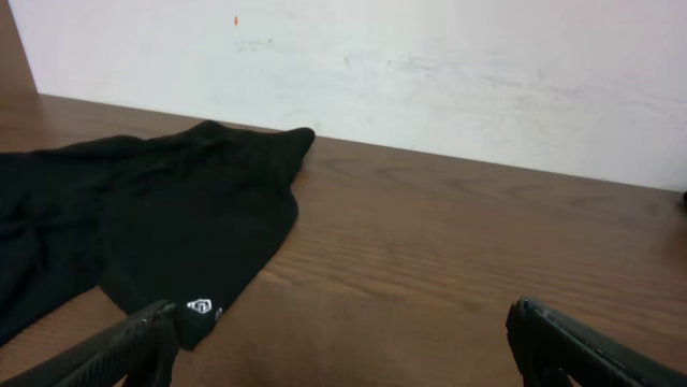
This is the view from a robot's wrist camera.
approach-axis distance from the fingertips to the white logo near 201,305: 13.7 centimeters
the white logo near 201,305 lateral offset from jaws: left: 11.4 centimeters
